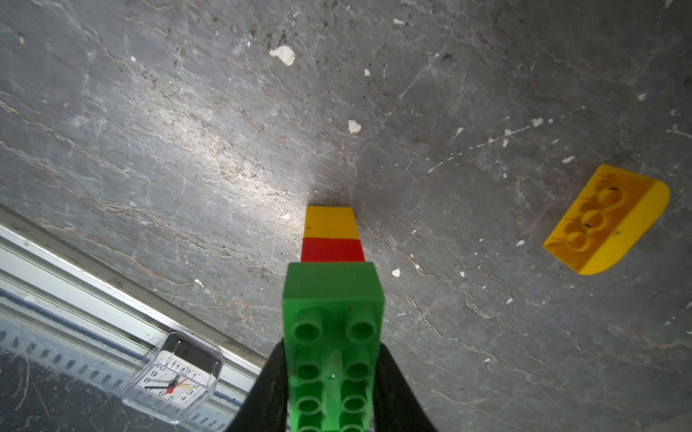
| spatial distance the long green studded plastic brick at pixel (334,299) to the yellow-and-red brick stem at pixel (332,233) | 7 cm |
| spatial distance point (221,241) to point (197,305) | 7 cm |
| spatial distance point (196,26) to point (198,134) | 5 cm |
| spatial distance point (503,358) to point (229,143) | 32 cm |
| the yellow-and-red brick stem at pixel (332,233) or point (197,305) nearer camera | The yellow-and-red brick stem at pixel (332,233) |
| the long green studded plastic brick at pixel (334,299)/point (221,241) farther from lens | Point (221,241) |
